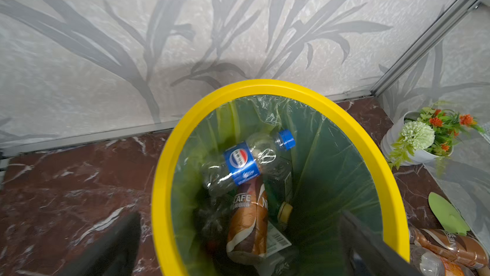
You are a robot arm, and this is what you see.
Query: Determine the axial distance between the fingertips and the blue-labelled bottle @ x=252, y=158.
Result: Roughly 174 mm.
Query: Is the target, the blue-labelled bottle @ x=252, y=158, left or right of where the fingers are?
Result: Right.
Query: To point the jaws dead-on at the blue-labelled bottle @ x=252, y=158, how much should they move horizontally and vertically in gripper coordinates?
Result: 21 mm right, 108 mm down.
